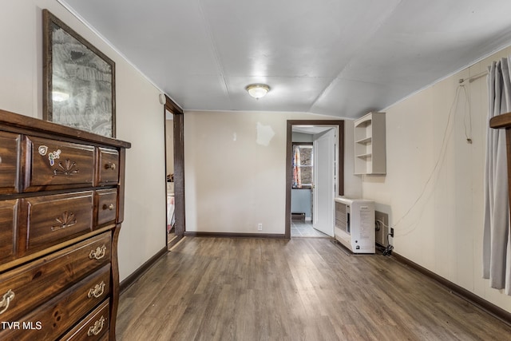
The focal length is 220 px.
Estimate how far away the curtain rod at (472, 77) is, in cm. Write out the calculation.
Opposite edges: (458, 83), (488, 73)
Actual size ~ 28.2 cm
Size in pixels = sqrt((488 - 458)**2 + (83 - 73)**2) = 32 px
Depth = focal length * actual size / size in pixels = 220 * 28.2 / 32 = 193.9 cm
